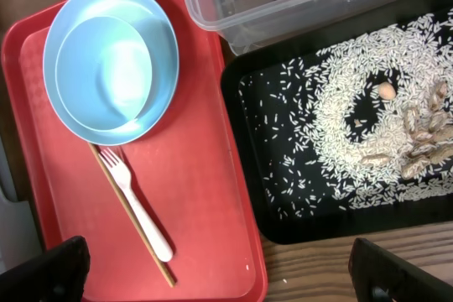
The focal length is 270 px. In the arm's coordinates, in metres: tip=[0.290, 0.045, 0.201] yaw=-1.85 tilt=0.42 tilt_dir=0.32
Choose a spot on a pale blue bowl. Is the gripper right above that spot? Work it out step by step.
Pale blue bowl: at (140, 13)
Where the gripper would land: (266, 166)
Gap right in the picture ≈ -0.142 m
Gap up in the picture ≈ 0.172 m
Picture right, in the arm's axes = (cos(yaw), sin(yaw)) = (cos(-1.85), sin(-1.85)) = (-0.276, -0.961)
Picture up, in the arm's axes = (-sin(yaw), cos(yaw)) = (0.961, -0.276)
Move = gap right × picture right + gap up × picture up = -0.142 × (-0.276, -0.961) + 0.172 × (0.961, -0.276) = (0.204, 0.089) m
Goal = tip + move = (0.290, 0.045) + (0.204, 0.089) = (0.494, 0.134) m
Distance to move = √(0.204² + 0.089²) = 0.223 m
Lined up (within 0.02 m)? 0.223 ≥ 0.02, so no
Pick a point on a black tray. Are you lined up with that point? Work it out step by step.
Black tray: at (335, 223)
Where the gripper would land: (266, 166)
Gap right in the picture ≈ 0.070 m
Gap up in the picture ≈ -0.053 m
Picture right, in the arm's axes = (cos(yaw), sin(yaw)) = (cos(-1.85), sin(-1.85)) = (-0.276, -0.961)
Picture up, in the arm's axes = (-sin(yaw), cos(yaw)) = (0.961, -0.276)
Move = gap right × picture right + gap up × picture up = 0.070 × (-0.276, -0.961) + (-0.053) × (0.961, -0.276) = (-0.070, -0.053) m
Goal = tip + move = (0.290, 0.045) + (-0.070, -0.053) = (0.220, -0.008) m
Distance to move = √((-0.070)² + (-0.053)²) = 0.088 m
Lined up (within 0.02 m)? 0.088 ≥ 0.02, so no
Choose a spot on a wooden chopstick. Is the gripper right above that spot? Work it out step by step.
Wooden chopstick: at (158, 262)
Where the gripper would land: (266, 166)
Gap right in the picture ≈ -0.133 m
Gap up in the picture ≈ -0.128 m
Picture right, in the arm's axes = (cos(yaw), sin(yaw)) = (cos(-1.85), sin(-1.85)) = (-0.276, -0.961)
Picture up, in the arm's axes = (-sin(yaw), cos(yaw)) = (0.961, -0.276)
Move = gap right × picture right + gap up × picture up = -0.133 × (-0.276, -0.961) + (-0.128) × (0.961, -0.276) = (-0.086, 0.163) m
Goal = tip + move = (0.290, 0.045) + (-0.086, 0.163) = (0.204, 0.208) m
Distance to move = √((-0.086)² + 0.163²) = 0.184 m
Lined up (within 0.02 m)? 0.184 ≥ 0.02, so no
